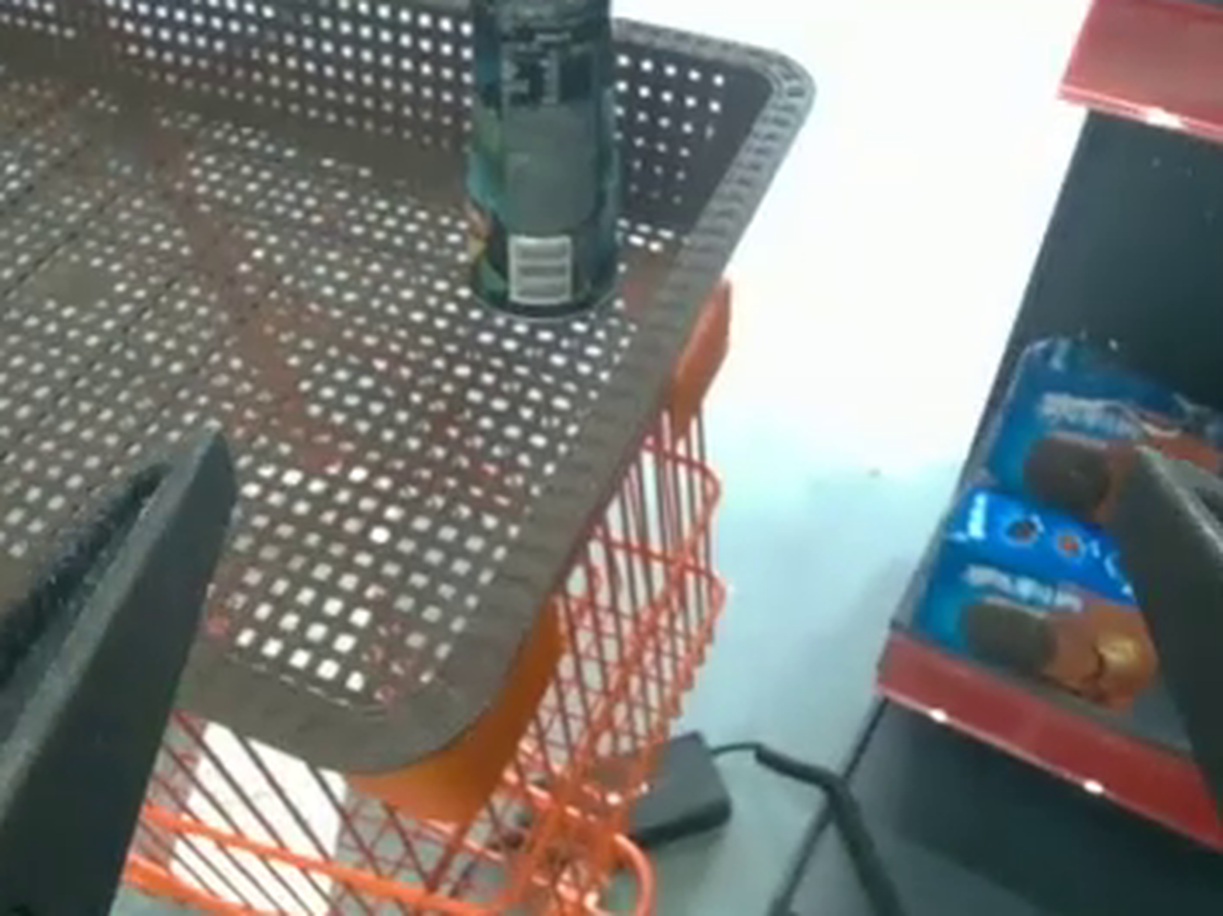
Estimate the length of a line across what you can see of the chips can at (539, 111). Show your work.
True size ~ 4.9 cm
Opposite edges: (471, 112), (612, 110)
Apparent size = sqrt((612 - 471)**2 + (112 - 110)**2) = 141 px
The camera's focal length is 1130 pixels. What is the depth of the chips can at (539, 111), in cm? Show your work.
Distance from the camera = focal length * true size / apparent size = 1130 * 4.9 / 141 = 39.3 cm
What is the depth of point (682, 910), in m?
1.021
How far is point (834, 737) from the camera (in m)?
1.157
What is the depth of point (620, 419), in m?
0.328
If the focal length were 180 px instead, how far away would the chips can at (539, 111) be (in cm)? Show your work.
Distance from the camera = focal length * true size / apparent size = 180 * 4.9 / 141 = 6.3 cm
